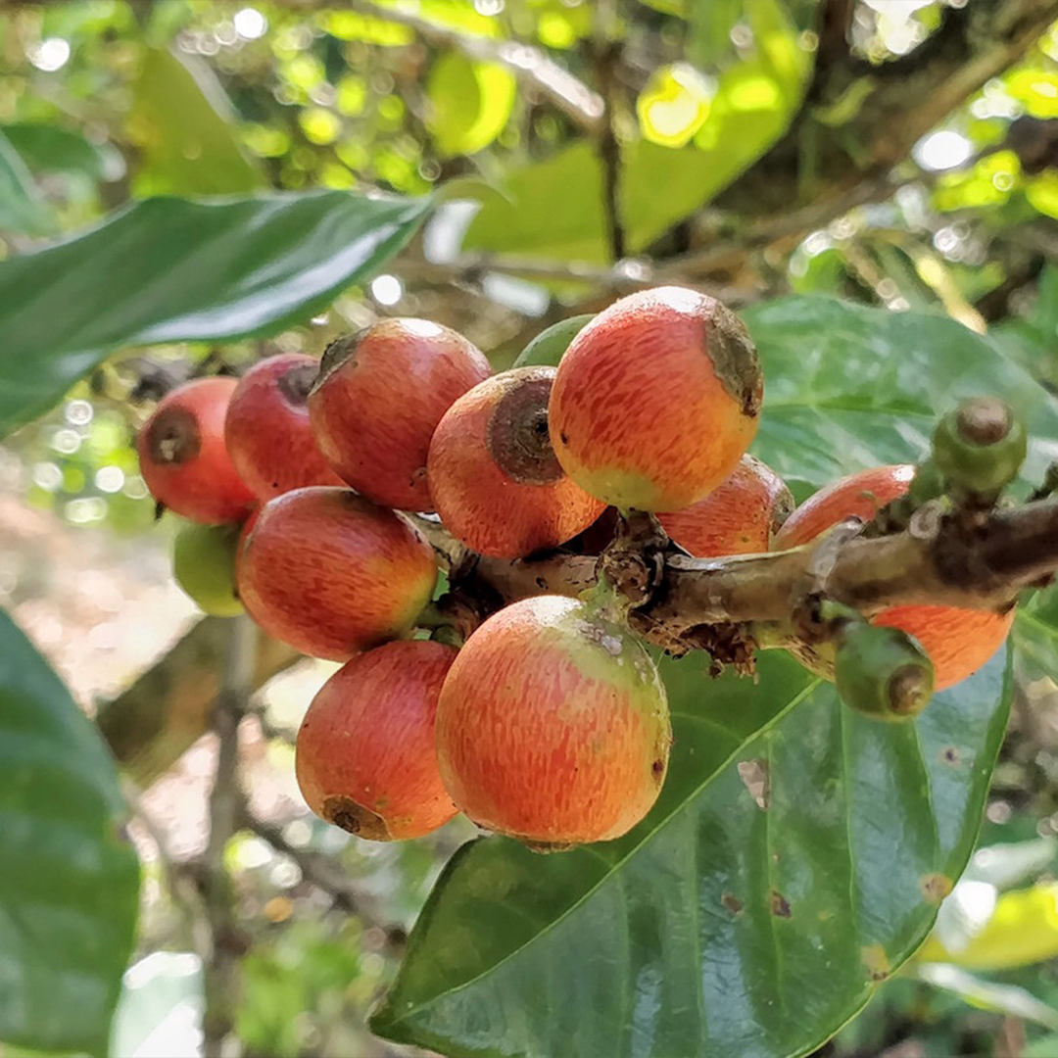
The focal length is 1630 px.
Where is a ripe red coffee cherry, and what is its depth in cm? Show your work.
Position in the image: (553, 725)
Endpoints: (524, 600), (579, 843)
Apparent size = sqrt((579 - 524)^2 + (843 - 600)^2) = 249 px
Real size: about 1.8 cm
Depth = focal length * real size / apparent size = 1630 * 1.8 / 249 = 11.8 cm
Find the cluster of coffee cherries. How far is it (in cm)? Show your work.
Position in the image: (505, 497)
Endpoints: (182, 528), (1007, 617)
Apparent size = sqrt((1007 - 182)^2 + (617 - 528)^2) = 830 px
Real size: about 7.0 cm
Depth = focal length * real size / apparent size = 1630 * 7.0 / 830 = 13.7 cm
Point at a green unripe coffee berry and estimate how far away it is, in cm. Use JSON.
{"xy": [883, 672], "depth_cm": 10.2}
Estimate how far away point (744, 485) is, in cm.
13.7
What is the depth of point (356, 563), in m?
0.14
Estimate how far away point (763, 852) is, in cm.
16.0
